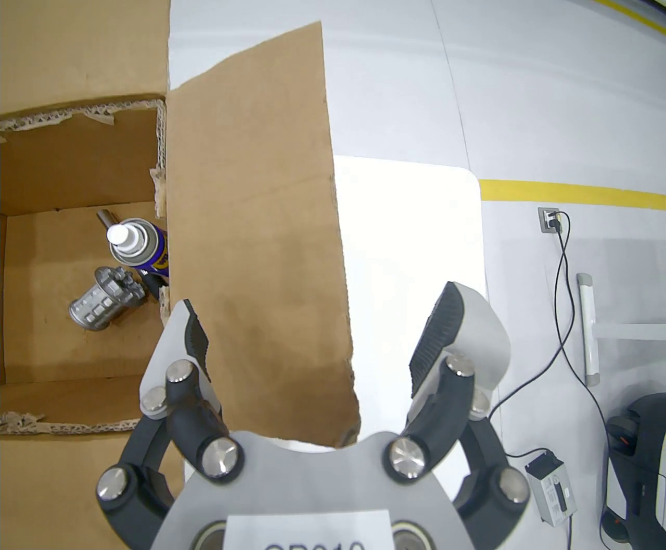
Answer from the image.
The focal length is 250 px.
Depth check: which is nearer the camera, the silver toothed metal cylinder @ (104, 304) or the spray can @ (136, 247)?
Going with the spray can.
Depth check: which is nearer the camera, the surface at (441, 229) or the surface at (325, 275)?
Going with the surface at (325, 275).
Depth check: which is nearer the camera, the surface at (412, 297) or the surface at (404, 104)?
Going with the surface at (412, 297).
